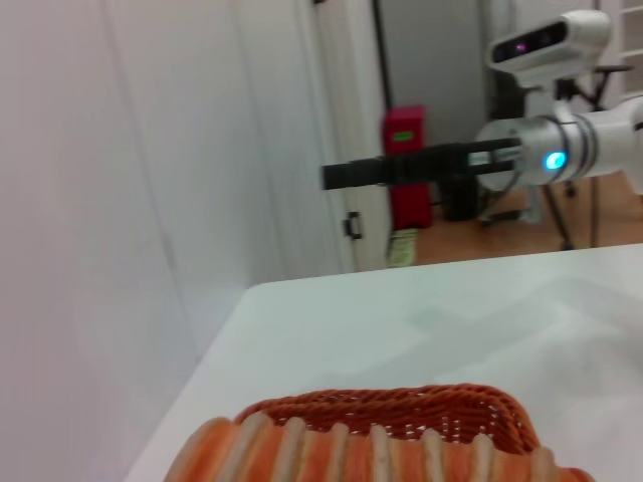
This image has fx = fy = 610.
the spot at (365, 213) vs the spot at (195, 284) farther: spot at (365, 213)
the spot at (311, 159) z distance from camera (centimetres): 144.5
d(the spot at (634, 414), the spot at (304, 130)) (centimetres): 102.1
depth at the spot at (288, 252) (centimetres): 118.4
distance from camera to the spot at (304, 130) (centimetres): 139.8
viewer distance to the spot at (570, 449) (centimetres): 47.8
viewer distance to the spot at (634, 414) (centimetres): 50.2
